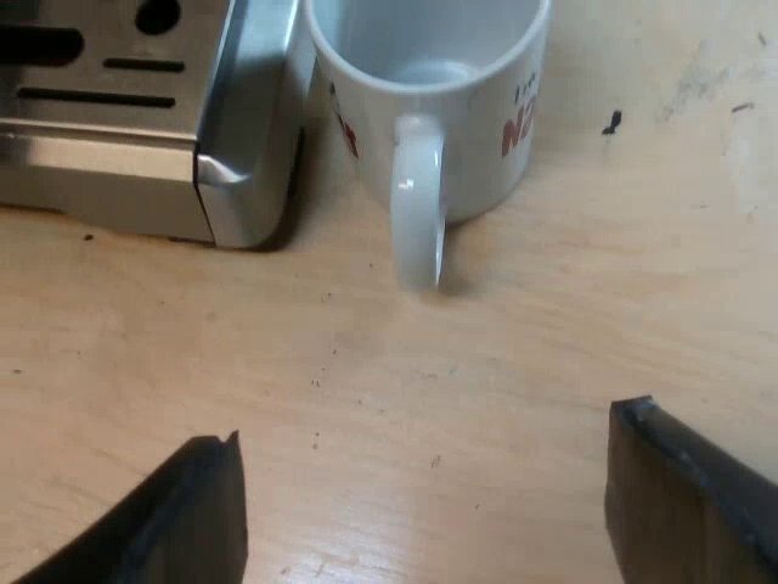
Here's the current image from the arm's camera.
Input: Before I do anything, I need to know how wide the mug handle located at (417, 207) is. Reply in plain English.
Output: The width of the mug handle located at (417, 207) is 0.018m.
Input: The mug handle located at (417, 207) length? Reply in plain English.
Output: Judging from the image, the mug handle located at (417, 207) is about 0.063m long.
Input: The white mug located at (426, 97) and the table located at (365, 365): which of them is farther from the lens? Reply in plain English.
Output: Comparing how far the white mug located at (426, 97) and the table located at (365, 365) are from the camera, the farther is the table.
Input: How distant is the mug handle located at (417, 207) from the table located at (365, 365)? Reply in plain English.
Output: In the real scene, the table located at (365, 365) and the mug handle located at (417, 207) are separated by 0.090m, point to point.
